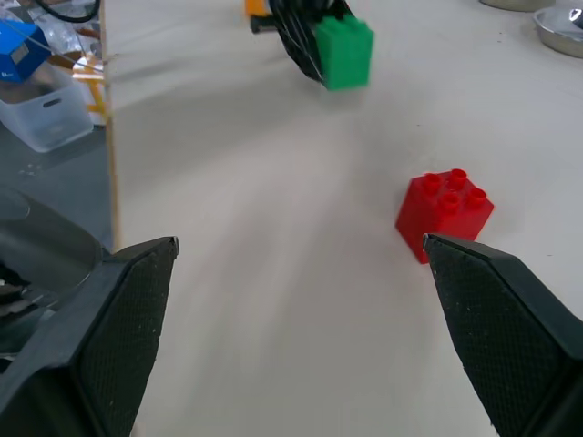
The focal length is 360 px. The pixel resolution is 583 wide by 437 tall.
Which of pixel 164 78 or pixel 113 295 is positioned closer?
pixel 113 295

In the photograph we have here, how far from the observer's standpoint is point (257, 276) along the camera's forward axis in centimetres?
19.4

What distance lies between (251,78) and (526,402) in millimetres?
341

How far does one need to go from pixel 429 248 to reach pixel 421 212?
0.309 ft

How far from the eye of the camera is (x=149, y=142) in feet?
0.91

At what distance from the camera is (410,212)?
201 millimetres

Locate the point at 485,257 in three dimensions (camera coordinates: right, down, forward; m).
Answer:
(0.043, 0.009, 0.077)

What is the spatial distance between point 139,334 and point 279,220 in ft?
0.50

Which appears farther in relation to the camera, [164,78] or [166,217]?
[164,78]

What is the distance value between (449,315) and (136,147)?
25.2cm

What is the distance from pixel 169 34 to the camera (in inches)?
16.76

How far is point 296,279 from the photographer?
192 millimetres

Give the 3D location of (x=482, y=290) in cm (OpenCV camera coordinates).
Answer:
(4.1, 1.6, 7.5)

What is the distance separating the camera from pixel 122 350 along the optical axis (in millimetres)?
66

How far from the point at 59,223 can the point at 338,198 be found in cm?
38.0

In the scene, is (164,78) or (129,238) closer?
(129,238)

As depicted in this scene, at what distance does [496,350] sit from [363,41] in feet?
0.78

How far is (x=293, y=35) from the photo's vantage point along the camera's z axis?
277mm

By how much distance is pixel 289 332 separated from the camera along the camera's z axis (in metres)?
0.17

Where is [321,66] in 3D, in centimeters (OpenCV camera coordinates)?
(2.6, -11.3, 27.1)

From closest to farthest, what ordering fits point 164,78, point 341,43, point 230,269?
point 230,269 → point 341,43 → point 164,78

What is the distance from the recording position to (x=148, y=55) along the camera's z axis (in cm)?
38.4

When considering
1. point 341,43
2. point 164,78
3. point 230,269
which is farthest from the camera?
point 164,78
